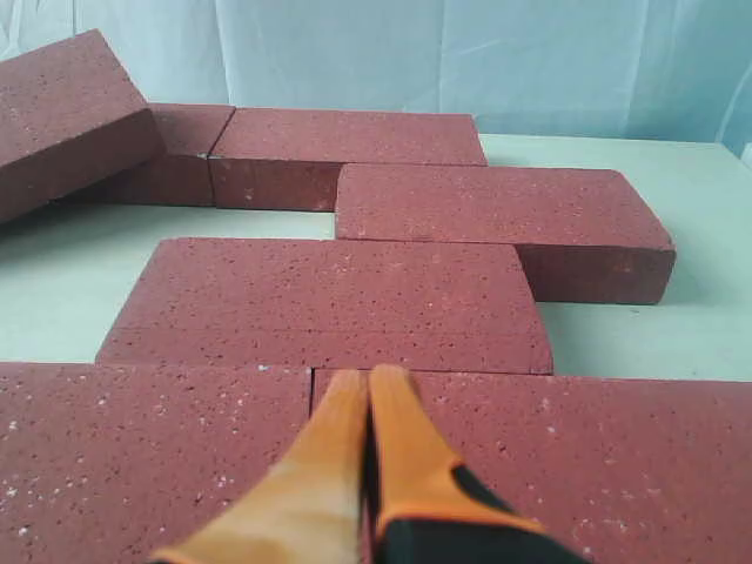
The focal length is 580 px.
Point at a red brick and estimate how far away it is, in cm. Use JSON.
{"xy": [356, 304], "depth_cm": 33.7}
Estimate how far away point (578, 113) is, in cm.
64.7
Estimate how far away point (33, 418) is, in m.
0.263
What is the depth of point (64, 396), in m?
0.275
